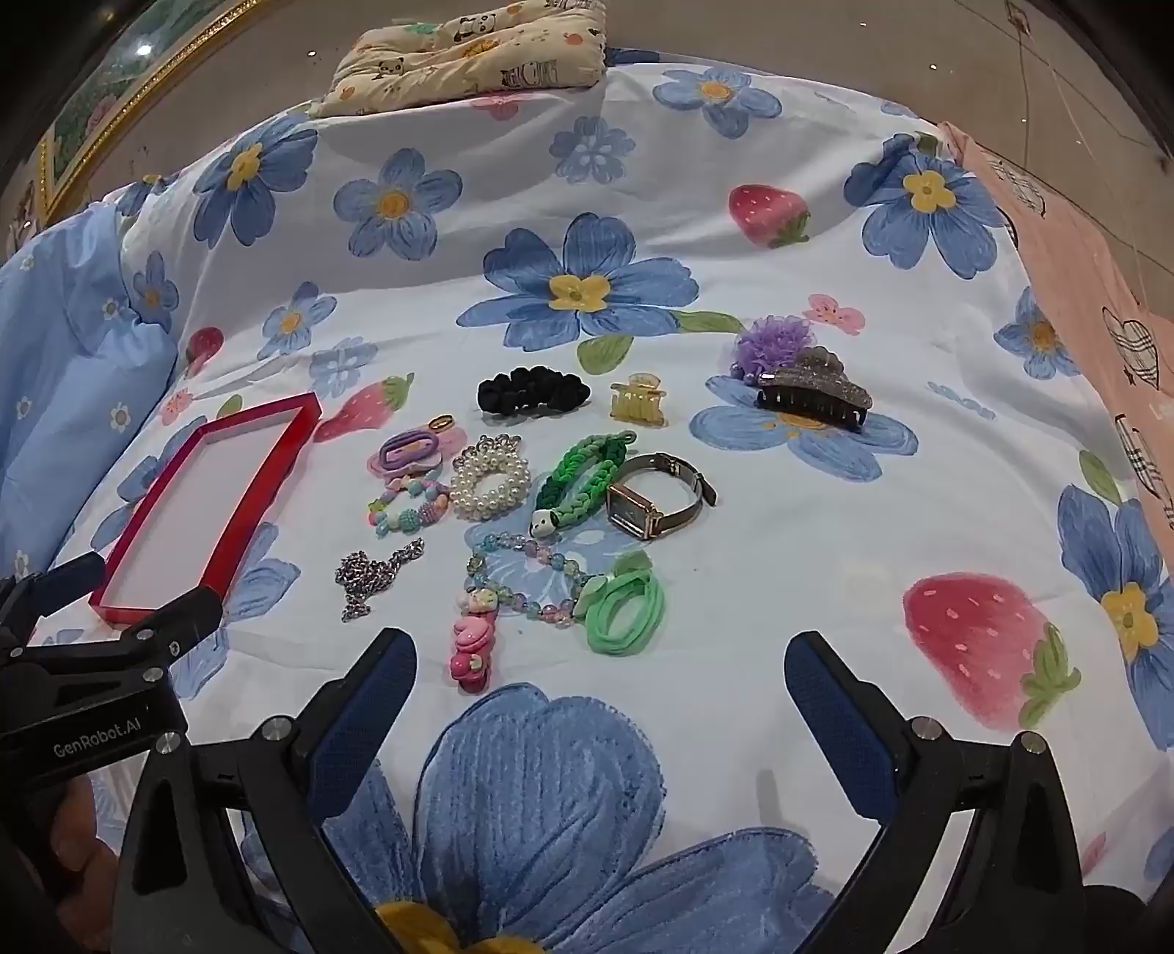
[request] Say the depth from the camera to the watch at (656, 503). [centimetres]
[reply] 26.7 centimetres.
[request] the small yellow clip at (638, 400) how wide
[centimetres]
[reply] 3.8 centimetres.
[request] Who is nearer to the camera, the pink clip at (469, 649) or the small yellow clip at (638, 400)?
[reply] The pink clip.
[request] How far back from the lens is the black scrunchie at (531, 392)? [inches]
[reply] 13.4 inches.
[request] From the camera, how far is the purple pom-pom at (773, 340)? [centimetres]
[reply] 35.4 centimetres.
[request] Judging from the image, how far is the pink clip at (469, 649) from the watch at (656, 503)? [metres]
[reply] 0.137 metres.
